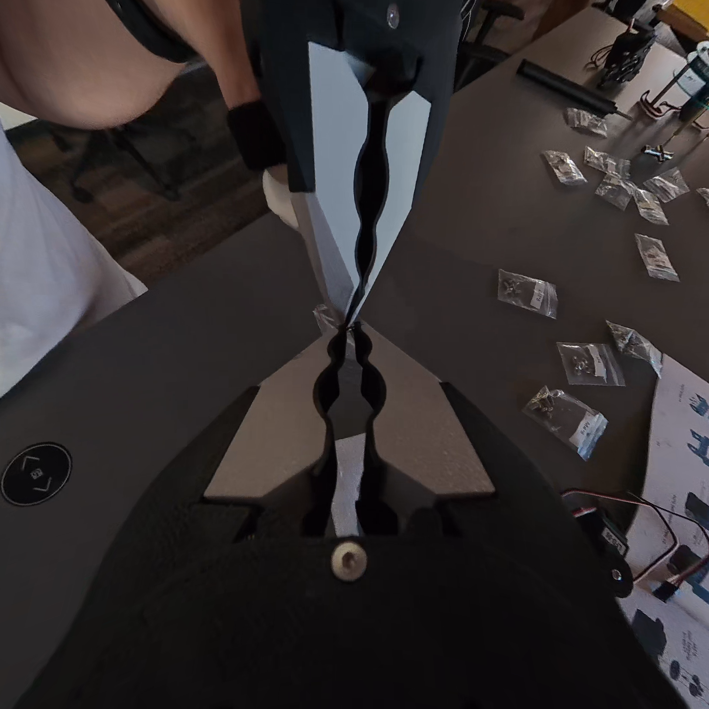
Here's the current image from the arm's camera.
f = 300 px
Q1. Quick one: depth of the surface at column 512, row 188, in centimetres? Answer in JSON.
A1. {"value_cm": 35.2}

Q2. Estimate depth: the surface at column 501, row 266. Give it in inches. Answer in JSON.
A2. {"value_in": 11.9}

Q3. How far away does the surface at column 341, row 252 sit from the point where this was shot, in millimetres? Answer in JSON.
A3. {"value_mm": 125}

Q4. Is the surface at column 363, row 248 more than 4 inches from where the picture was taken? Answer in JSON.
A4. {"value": true}

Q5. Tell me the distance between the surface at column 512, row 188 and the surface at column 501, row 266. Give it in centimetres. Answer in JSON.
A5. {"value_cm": 12.4}

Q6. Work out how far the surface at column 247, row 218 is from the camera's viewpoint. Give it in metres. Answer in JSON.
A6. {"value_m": 1.576}

